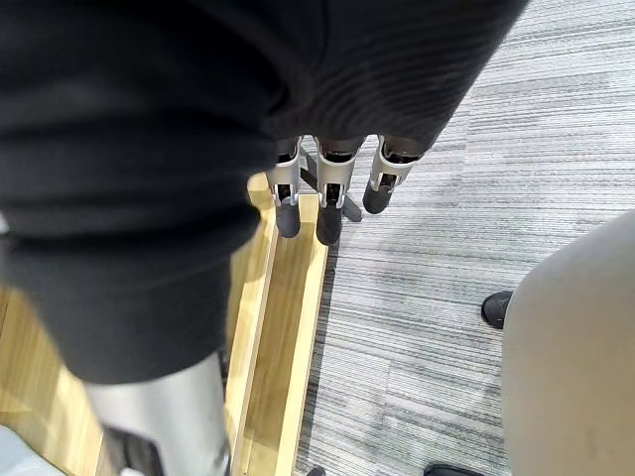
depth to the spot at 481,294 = 50.3 centimetres
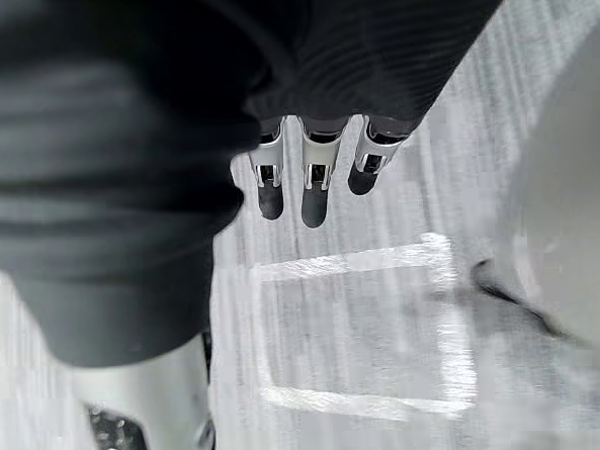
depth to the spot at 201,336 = 6.3 centimetres
